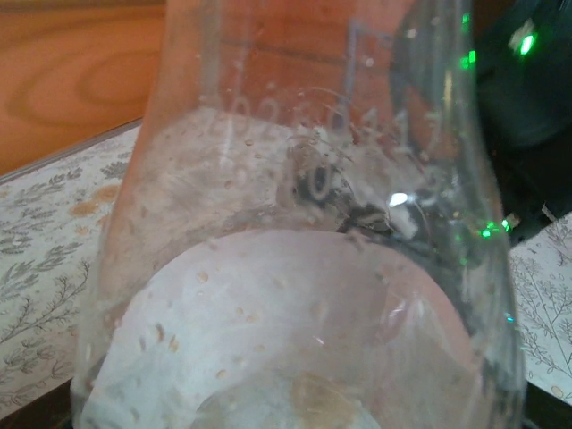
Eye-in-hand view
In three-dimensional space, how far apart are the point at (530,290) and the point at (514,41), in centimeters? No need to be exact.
Straight line: 34 centimeters.
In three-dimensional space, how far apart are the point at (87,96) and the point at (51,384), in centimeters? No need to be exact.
Straight line: 47 centimeters.
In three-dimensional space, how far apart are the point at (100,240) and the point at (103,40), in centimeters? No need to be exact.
Straight line: 37 centimeters.
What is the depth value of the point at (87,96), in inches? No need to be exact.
It's 22 inches away.
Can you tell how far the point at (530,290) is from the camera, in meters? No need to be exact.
I'd estimate 0.36 meters.
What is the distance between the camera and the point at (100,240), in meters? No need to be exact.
Approximately 0.35 meters.
